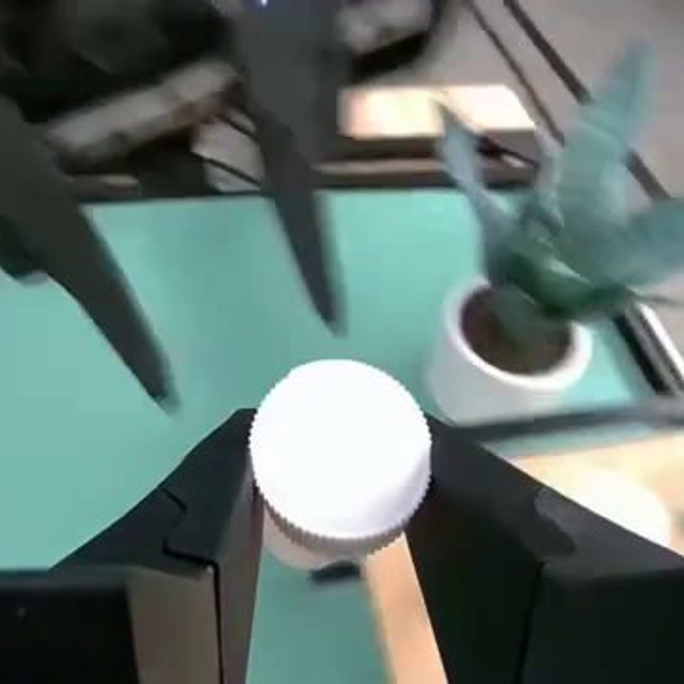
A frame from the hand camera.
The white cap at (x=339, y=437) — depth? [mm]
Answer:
79 millimeters
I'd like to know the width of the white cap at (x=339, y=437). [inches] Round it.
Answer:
1 inch
